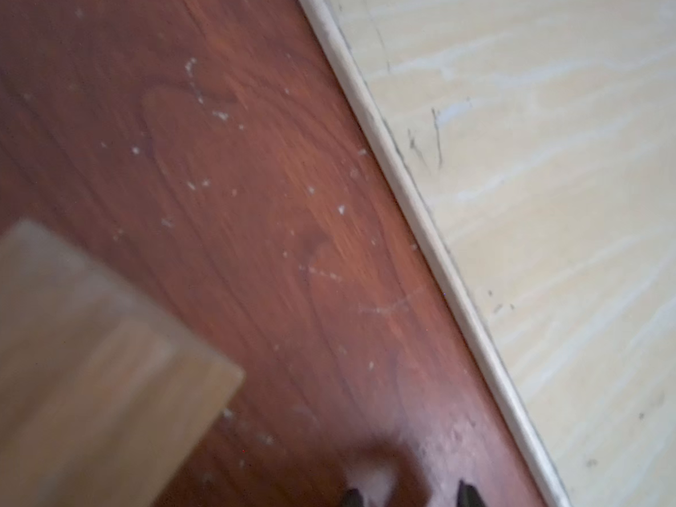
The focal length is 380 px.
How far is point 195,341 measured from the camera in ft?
0.328

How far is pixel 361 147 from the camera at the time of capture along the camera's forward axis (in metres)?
0.115

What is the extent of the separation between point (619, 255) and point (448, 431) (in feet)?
0.276

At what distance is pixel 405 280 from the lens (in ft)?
0.362

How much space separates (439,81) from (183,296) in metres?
0.093

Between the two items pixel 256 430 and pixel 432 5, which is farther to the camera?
pixel 432 5

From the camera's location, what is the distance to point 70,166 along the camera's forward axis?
0.103 m

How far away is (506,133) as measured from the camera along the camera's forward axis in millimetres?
120

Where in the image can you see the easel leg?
(33, 403)

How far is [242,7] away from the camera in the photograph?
0.118m

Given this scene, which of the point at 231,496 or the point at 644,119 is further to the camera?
the point at 644,119

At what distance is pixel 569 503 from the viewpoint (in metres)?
0.102

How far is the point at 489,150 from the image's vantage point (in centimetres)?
11.8

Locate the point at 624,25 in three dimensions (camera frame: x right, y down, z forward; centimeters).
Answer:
(11.3, -8.5, 13.9)

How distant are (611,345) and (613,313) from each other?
0.010 meters

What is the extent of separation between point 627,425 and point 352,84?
135mm

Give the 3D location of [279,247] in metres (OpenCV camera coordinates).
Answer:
(-0.014, -0.001, 0.107)
